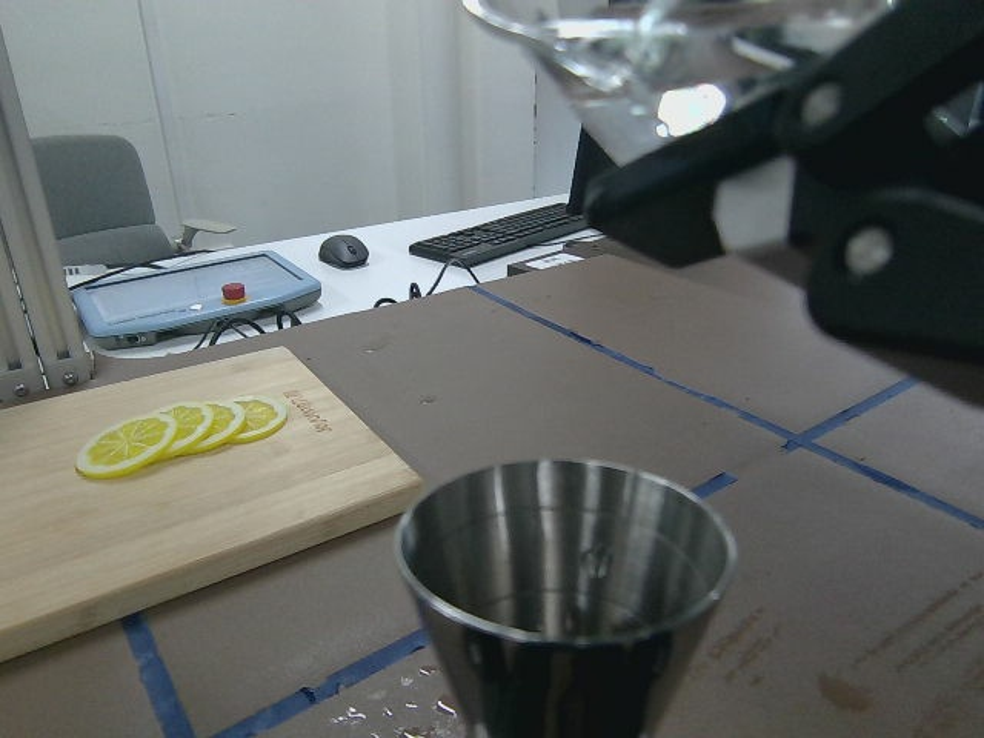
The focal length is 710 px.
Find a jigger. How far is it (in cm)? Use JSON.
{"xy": [569, 580], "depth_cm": 20.7}
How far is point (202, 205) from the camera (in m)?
2.410
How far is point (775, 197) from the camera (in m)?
0.079
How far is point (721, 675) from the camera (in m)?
0.303
